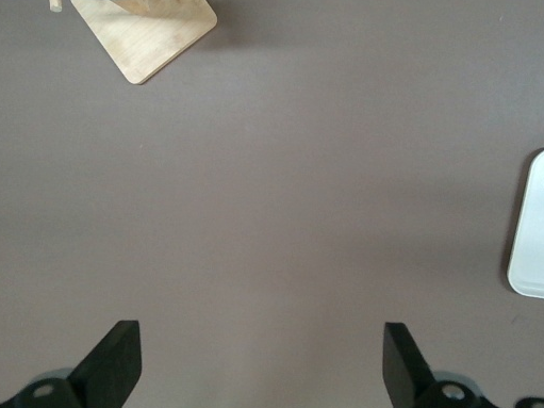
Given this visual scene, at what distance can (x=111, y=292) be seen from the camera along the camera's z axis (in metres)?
0.683

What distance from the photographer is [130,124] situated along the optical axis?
628mm

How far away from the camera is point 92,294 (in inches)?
27.06

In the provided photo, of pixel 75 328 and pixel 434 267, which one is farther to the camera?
pixel 75 328

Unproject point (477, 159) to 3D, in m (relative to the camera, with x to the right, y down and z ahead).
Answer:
(0.297, -0.065, 0.581)

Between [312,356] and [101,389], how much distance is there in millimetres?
584

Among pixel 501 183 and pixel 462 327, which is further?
pixel 462 327

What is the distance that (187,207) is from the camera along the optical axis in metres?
0.642

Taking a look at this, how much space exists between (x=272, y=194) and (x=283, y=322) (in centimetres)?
20.5

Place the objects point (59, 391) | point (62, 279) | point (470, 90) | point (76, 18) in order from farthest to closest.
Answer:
1. point (62, 279)
2. point (76, 18)
3. point (470, 90)
4. point (59, 391)

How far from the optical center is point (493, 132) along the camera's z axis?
571mm

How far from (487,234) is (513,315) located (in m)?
0.135

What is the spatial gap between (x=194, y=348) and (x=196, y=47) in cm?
47.3

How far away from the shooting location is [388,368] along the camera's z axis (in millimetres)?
144

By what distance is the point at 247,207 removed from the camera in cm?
63.2

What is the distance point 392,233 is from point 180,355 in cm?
39.5

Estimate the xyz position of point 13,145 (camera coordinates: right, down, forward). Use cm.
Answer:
(-40.6, -9.2, 65.5)

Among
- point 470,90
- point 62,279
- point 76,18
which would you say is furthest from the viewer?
point 62,279

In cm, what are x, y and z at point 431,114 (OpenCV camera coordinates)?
(22.9, -12.8, 57.7)

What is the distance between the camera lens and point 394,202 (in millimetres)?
606

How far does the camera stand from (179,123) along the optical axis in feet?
2.033

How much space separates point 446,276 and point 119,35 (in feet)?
1.976
